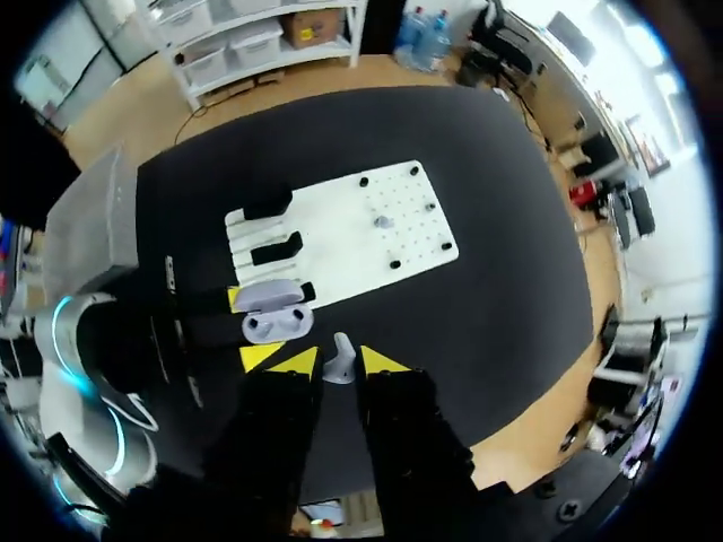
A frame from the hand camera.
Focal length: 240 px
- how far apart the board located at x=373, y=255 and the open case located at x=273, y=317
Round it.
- Close to 0.18 m.
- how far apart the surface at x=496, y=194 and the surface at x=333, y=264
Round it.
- Close to 0.30 m.
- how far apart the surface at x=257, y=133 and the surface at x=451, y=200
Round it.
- Close to 0.33 m.
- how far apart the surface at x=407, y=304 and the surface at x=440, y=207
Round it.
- Close to 0.15 m.
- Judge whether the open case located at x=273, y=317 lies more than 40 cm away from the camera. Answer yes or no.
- No
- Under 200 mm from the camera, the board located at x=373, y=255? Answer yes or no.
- No
